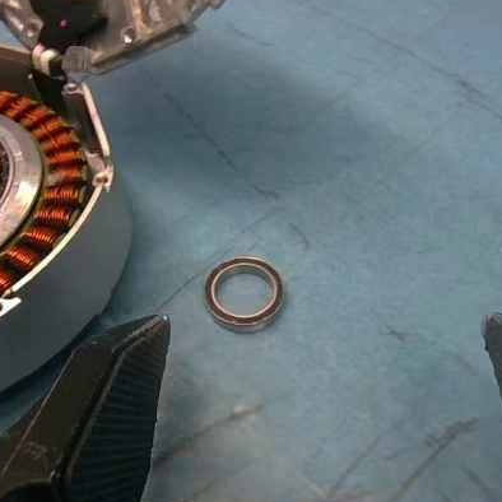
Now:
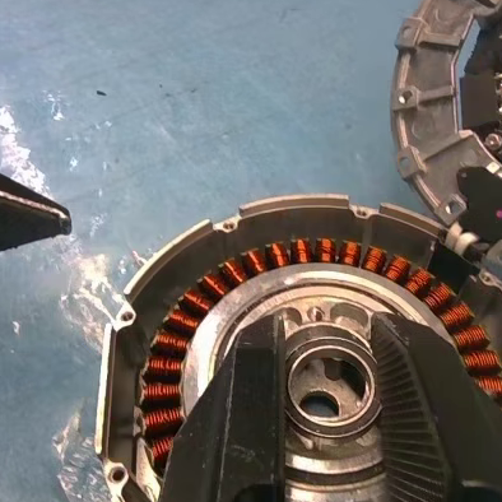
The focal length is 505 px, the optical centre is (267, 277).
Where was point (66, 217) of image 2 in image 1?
out of view
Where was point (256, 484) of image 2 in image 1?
on the gripper
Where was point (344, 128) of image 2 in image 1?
hidden
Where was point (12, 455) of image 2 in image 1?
out of view
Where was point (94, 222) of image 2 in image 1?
out of view
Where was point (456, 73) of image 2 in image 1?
out of view
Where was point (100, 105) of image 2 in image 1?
out of view
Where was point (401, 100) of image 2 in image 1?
out of view
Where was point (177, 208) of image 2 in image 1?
out of view
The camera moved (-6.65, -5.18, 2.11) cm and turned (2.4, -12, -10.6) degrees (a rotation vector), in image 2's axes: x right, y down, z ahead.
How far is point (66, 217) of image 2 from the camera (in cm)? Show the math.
Same point in image 1: out of view, so can't triangulate
Estimated depth ≈ 11.5 cm
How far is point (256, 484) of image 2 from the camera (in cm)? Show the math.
Same point in image 1: it moves with the camera, so can't triangulate
Estimated depth ≈ 5.9 cm
